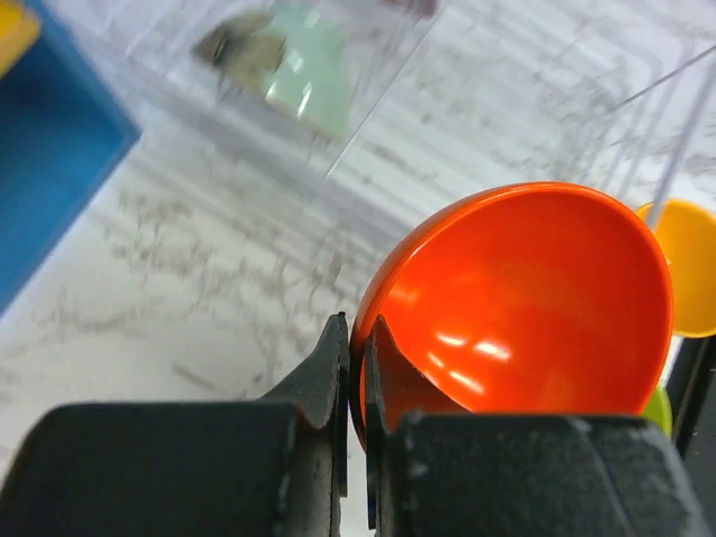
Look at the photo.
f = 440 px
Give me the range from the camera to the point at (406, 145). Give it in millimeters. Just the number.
399
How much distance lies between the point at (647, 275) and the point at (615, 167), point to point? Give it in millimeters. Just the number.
330
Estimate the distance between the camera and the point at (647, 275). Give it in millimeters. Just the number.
145
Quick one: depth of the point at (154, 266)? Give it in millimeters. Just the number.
349
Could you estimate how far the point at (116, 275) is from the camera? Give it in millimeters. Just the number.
344
